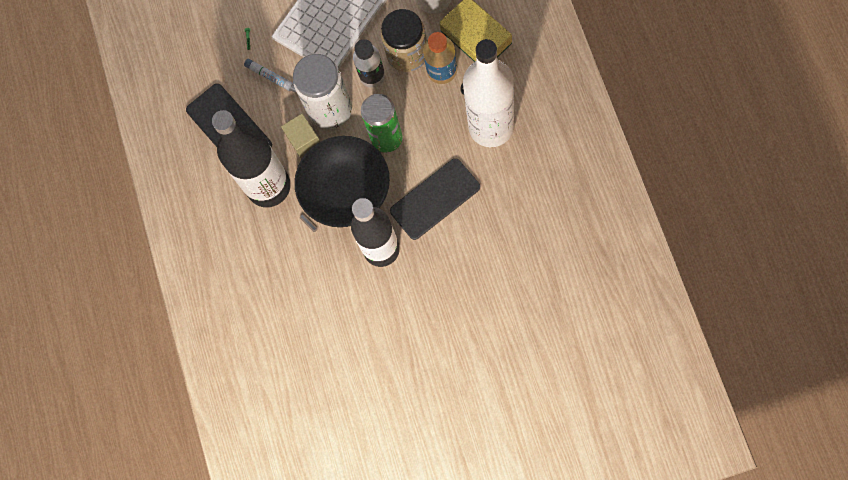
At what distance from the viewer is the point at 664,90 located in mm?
2496

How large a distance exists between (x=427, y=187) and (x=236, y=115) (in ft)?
1.15

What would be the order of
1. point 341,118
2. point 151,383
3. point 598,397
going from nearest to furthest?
point 598,397 < point 341,118 < point 151,383

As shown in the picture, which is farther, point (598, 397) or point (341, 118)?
point (341, 118)

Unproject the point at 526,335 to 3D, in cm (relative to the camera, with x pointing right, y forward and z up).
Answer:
(16.1, 177.2, -15.0)

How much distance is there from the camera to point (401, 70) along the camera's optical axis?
1897 mm

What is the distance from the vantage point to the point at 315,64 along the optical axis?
1758mm

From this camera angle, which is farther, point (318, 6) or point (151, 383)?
point (151, 383)

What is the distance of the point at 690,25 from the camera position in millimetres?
2531

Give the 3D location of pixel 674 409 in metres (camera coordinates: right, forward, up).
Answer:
(0.384, 1.724, -0.260)

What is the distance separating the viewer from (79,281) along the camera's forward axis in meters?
2.49

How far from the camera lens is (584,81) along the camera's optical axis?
1875 millimetres

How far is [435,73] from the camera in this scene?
1.85 meters

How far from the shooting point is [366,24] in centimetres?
192.0

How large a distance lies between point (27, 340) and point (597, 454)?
1.36m

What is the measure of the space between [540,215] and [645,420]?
1.192ft

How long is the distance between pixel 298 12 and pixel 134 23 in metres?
0.29
